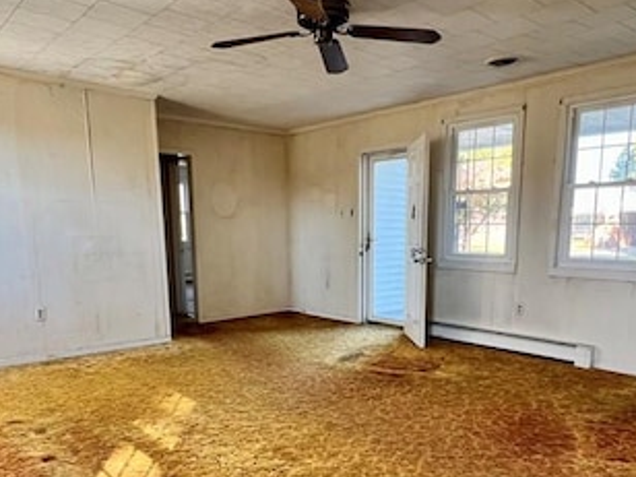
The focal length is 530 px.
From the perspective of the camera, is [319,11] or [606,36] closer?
[319,11]

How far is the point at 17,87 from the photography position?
4923mm

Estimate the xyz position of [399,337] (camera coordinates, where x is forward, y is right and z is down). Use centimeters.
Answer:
(575, 92, 113)

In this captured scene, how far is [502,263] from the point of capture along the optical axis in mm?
5093

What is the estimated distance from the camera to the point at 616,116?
4375 mm

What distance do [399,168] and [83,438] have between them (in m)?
4.72

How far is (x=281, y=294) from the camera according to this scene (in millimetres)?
7523

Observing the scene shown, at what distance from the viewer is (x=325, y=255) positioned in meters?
7.05

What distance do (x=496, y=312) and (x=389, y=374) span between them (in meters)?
1.51

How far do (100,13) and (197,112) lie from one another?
2.85 metres

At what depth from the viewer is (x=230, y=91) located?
541 cm

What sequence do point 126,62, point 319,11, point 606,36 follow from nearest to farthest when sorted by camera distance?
point 319,11
point 606,36
point 126,62

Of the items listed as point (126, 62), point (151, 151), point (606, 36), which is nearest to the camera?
point (606, 36)

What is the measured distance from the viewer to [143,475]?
2.56 metres

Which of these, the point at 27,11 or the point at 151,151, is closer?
the point at 27,11

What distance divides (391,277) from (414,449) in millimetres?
3929

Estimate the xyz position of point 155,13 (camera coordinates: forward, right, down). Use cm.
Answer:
(354, -96, -131)

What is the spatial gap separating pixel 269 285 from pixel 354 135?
2304mm

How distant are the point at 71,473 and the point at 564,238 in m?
4.14

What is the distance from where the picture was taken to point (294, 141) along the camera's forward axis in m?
7.48

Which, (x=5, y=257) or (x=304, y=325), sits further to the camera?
(x=304, y=325)

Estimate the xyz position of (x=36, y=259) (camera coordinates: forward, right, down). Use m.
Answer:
(4.94, -2.49, 0.24)

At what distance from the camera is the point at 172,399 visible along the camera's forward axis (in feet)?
12.3
